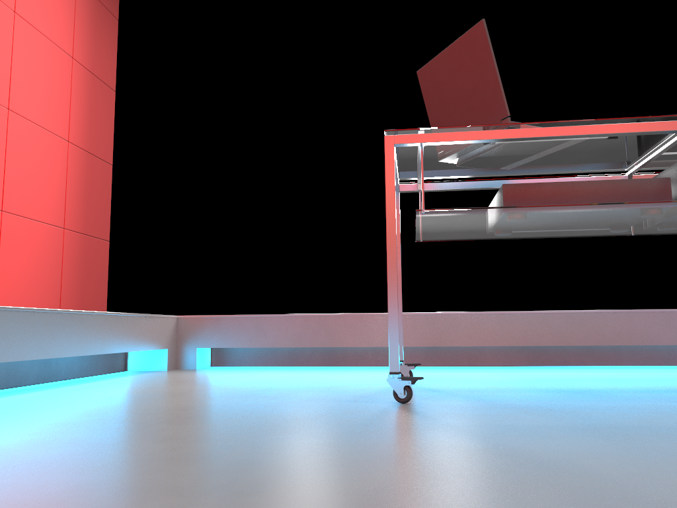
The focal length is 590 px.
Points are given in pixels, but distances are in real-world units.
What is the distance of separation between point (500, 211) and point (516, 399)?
48 centimetres

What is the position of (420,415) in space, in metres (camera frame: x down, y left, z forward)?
(0.34, -0.17, 1.22)

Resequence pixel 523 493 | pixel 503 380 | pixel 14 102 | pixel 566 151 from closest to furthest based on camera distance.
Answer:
pixel 523 493 → pixel 566 151 → pixel 503 380 → pixel 14 102

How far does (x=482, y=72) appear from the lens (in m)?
1.56

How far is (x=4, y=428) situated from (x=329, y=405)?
0.68 metres

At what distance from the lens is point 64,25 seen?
3314 mm

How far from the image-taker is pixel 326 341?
2.69m

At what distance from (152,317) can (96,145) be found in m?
1.61

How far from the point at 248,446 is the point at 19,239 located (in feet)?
8.07

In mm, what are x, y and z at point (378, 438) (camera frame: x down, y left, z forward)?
(306, -66, 972)

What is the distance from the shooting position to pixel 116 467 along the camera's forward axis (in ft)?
2.57

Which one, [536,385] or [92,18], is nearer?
[536,385]

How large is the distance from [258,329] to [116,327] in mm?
700

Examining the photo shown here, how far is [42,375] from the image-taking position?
2090mm

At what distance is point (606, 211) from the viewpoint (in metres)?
1.52

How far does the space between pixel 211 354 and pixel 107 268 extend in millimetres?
1194

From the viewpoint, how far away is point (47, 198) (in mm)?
3116

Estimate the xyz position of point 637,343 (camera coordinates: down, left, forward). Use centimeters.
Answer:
(38, -128, 252)

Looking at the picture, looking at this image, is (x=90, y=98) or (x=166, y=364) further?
(x=90, y=98)

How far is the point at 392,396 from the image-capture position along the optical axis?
5.18ft

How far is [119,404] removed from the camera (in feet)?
4.80

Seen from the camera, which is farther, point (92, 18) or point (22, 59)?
point (92, 18)

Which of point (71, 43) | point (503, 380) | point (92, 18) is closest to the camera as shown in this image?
point (503, 380)
